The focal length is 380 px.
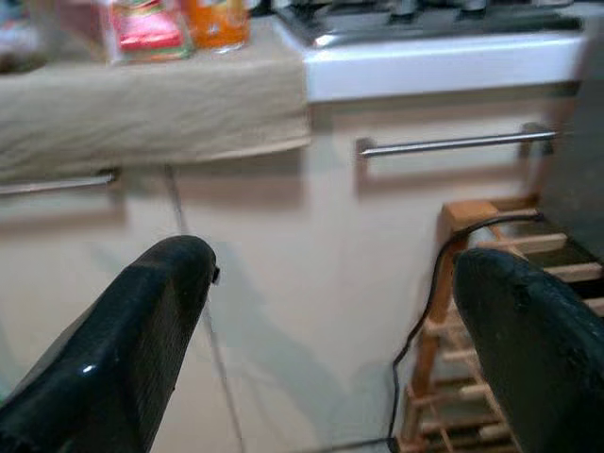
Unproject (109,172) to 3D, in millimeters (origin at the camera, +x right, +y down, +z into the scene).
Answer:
(-183, -47, 360)

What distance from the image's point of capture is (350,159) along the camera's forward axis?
393 mm

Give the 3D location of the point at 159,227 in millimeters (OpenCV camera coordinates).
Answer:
(-152, 7, 409)

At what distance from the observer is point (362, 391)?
2.084 ft

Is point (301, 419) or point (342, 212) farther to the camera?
point (301, 419)

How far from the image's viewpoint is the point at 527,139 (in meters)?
0.37

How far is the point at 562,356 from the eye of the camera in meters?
0.06

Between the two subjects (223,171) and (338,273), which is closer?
(223,171)

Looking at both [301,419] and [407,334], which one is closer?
[407,334]

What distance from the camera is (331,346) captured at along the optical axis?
553mm

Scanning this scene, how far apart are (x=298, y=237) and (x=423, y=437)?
491mm

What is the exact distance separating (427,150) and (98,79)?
0.996ft

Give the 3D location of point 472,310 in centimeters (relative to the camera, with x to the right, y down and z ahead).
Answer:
(4.3, 2.2, 9.4)

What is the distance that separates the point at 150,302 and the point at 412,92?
34.3cm

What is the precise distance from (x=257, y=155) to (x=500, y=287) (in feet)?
1.04

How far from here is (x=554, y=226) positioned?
14.35 inches

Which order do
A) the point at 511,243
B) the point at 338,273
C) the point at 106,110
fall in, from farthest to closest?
1. the point at 338,273
2. the point at 511,243
3. the point at 106,110

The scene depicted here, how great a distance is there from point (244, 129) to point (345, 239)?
18.3cm

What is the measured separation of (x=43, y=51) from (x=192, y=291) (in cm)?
34.4

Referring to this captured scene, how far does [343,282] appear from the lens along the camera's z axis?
483 mm

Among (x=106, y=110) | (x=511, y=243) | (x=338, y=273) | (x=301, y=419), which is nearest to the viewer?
(x=106, y=110)

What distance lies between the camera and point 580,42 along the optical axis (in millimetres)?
343

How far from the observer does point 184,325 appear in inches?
3.37
